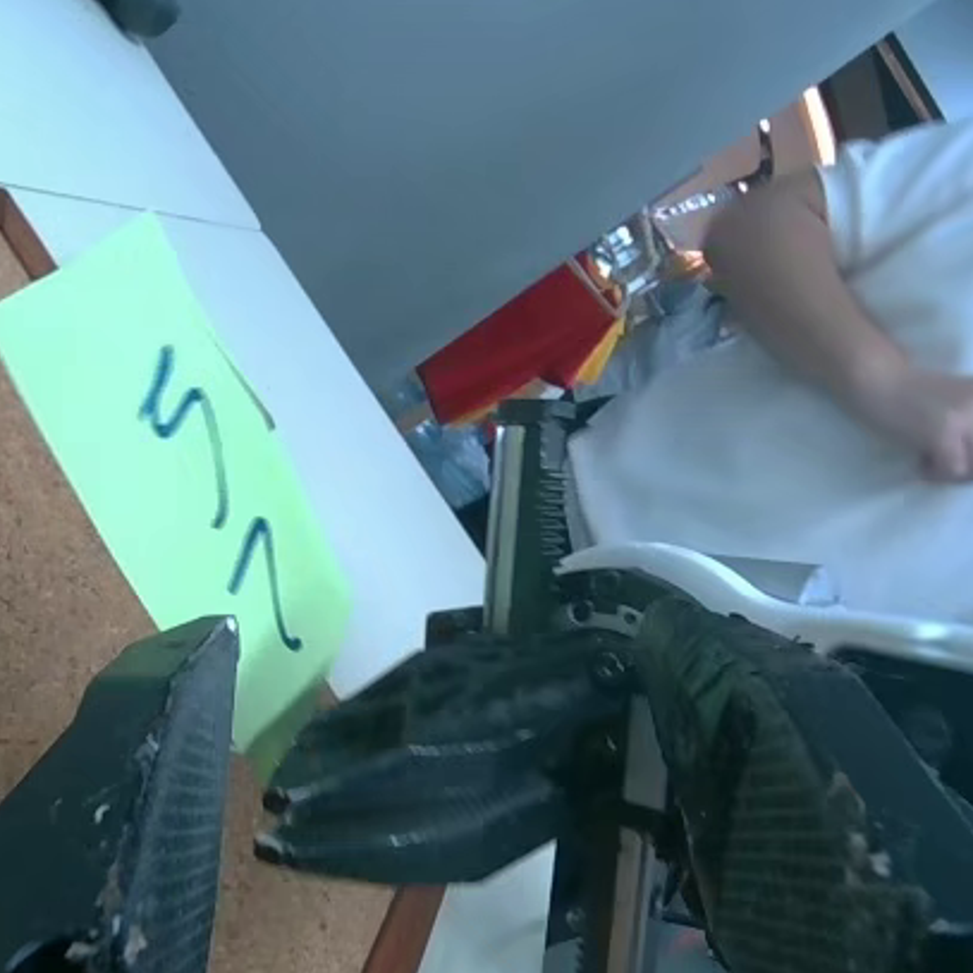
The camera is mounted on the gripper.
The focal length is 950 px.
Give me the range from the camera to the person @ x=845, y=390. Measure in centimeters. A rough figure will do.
79 cm
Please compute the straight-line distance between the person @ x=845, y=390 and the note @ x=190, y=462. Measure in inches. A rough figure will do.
31 in
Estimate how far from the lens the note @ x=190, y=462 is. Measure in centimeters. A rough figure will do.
13 cm
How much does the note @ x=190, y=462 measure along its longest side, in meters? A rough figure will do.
0.07 m
